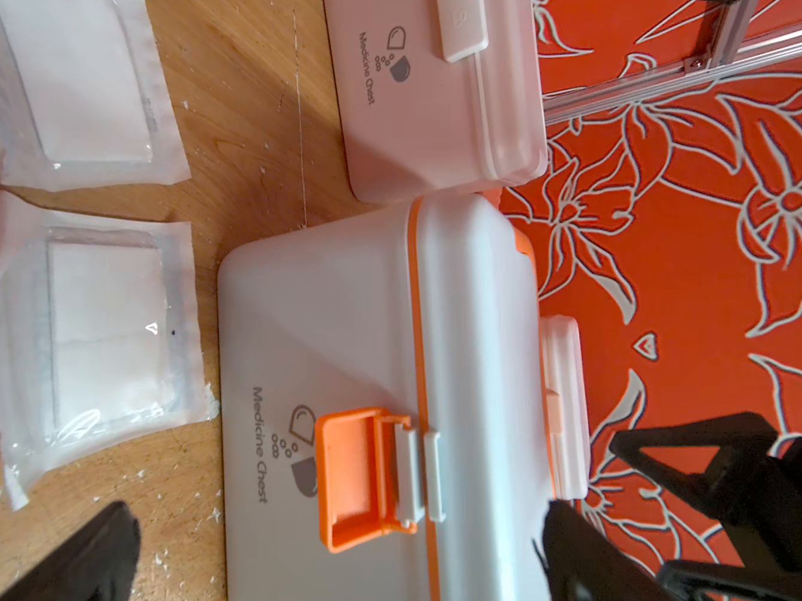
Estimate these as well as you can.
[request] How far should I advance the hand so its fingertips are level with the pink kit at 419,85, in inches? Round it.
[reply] 12
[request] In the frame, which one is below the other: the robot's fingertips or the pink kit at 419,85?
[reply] the robot's fingertips
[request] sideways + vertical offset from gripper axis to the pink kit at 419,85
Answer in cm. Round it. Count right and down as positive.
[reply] [+6, -8]
